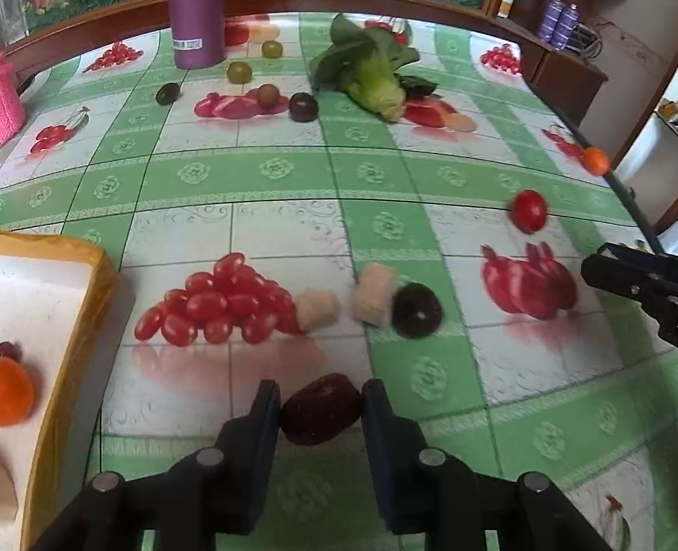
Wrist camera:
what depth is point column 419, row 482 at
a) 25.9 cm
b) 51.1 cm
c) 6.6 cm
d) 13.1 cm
c) 6.6 cm
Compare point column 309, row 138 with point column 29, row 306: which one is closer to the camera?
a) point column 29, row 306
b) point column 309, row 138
a) point column 29, row 306
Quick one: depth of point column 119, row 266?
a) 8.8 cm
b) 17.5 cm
b) 17.5 cm
